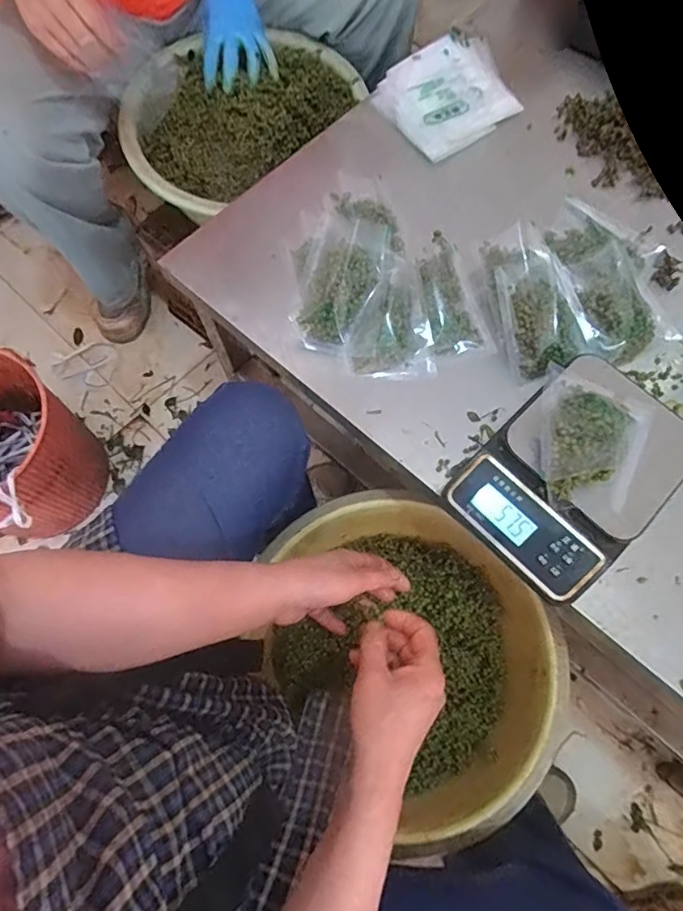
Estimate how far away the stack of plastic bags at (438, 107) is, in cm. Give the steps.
Edges: (384, 117), (489, 51)
Actual size ≈ 16.5 cm
Size in the image = √((489 - 384)² + (117 - 51)²) = 124 px
Focal length ≈ 510 px
Distance = focal length · actual size / size in the image = 510 · 16.5 / 124 = 67.9 cm
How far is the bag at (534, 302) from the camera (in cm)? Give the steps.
Edges: (493, 241), (563, 366)
Actual size ≈ 15.7 cm
Size in the image = √((563 - 493)² + (366 - 241)²) = 143 px
Distance = focal length · actual size / size in the image = 510 · 15.7 / 143 = 56.0 cm
